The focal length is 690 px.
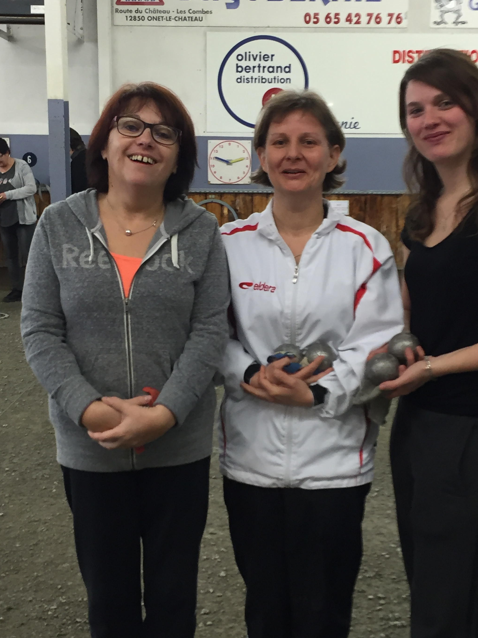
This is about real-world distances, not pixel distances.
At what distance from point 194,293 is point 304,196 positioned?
35cm

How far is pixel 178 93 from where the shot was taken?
8385mm

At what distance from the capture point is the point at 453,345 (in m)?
1.43

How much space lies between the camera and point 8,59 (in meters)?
9.07

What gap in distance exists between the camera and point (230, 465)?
1647mm

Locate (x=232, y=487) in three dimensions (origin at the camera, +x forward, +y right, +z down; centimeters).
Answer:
(166, -2, 41)

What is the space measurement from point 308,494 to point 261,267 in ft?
1.78

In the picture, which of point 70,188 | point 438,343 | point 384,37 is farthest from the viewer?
point 384,37

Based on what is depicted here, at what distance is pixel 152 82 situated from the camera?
154cm

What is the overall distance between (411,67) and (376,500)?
2.11 metres

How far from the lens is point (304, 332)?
1584mm

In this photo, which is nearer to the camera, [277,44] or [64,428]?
[64,428]

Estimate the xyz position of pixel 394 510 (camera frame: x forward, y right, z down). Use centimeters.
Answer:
(302, 69, 85)

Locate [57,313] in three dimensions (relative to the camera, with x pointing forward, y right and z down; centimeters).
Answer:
(152, -40, -1)

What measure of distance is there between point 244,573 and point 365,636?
71cm

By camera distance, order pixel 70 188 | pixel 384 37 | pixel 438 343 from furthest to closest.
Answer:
pixel 384 37 → pixel 70 188 → pixel 438 343

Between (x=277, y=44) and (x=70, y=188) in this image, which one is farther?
(x=277, y=44)

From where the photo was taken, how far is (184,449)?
5.13 ft

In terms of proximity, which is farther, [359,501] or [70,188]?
[70,188]

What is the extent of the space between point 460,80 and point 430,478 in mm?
826

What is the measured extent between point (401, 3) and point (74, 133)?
4118 millimetres

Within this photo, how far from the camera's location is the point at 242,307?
1631 millimetres

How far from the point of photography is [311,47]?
8.15 metres
